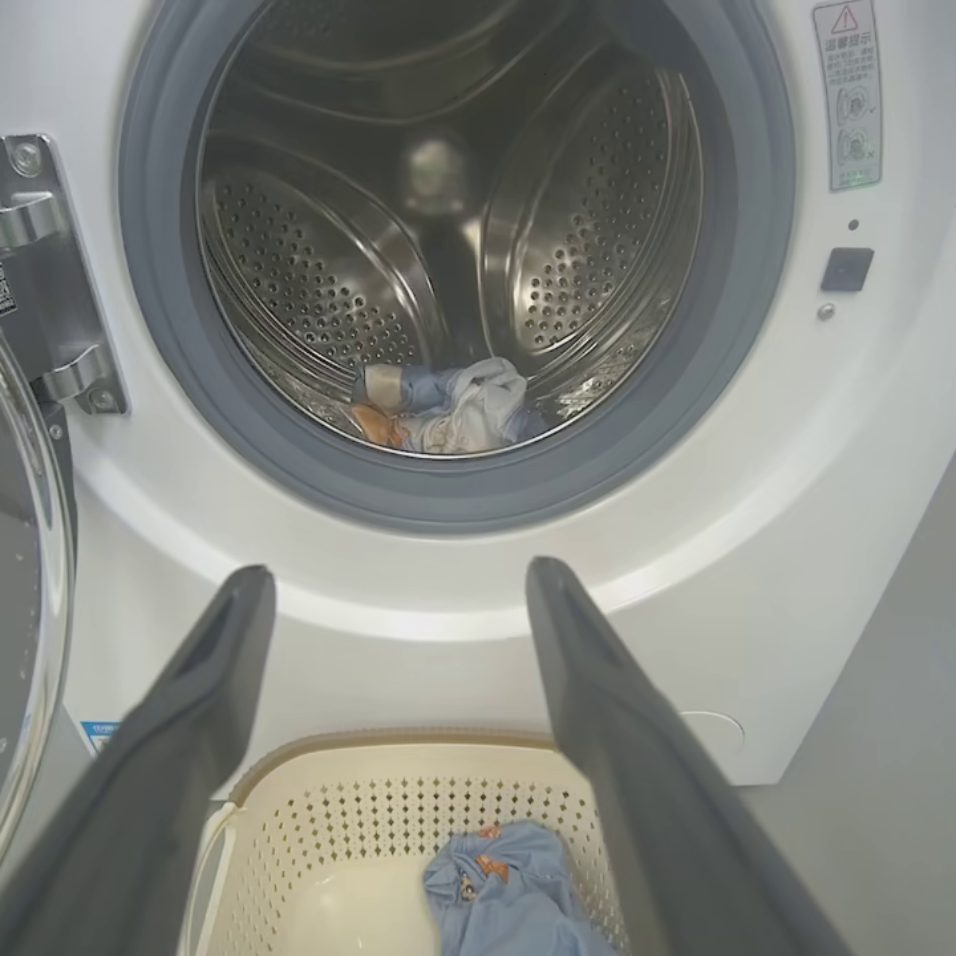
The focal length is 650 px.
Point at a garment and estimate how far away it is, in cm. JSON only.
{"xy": [440, 413], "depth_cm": 52.3}
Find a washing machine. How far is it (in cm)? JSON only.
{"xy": [85, 223], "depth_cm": 32.4}
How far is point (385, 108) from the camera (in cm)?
55.6
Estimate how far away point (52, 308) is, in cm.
32.5
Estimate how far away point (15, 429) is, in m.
0.199
